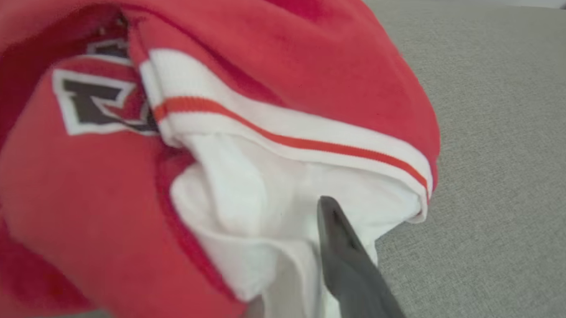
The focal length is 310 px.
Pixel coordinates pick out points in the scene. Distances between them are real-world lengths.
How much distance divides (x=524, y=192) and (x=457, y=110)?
0.063 metres

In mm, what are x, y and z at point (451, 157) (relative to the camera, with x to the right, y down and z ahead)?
(97, -1, 176)

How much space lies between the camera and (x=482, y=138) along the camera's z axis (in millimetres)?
190

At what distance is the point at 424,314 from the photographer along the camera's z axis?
13.3 cm

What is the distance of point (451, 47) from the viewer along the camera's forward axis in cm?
23.5

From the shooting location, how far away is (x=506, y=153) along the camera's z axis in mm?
190

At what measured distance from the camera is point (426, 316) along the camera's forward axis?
0.132 m

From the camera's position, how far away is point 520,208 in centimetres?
17.2

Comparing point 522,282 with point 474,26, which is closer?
point 522,282

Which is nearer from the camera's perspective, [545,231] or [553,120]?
[545,231]

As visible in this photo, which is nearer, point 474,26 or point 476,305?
point 476,305

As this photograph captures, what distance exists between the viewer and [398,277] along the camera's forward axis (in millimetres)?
137

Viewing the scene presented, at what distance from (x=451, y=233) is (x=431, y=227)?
0.038 ft

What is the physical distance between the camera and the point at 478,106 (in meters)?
0.204

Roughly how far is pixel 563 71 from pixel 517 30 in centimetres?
5.4

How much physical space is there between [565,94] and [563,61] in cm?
5.3

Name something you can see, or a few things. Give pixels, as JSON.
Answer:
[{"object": "white fabric", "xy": [257, 210]}]

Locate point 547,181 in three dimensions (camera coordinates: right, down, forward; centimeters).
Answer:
(16.7, 1.4, 18.8)
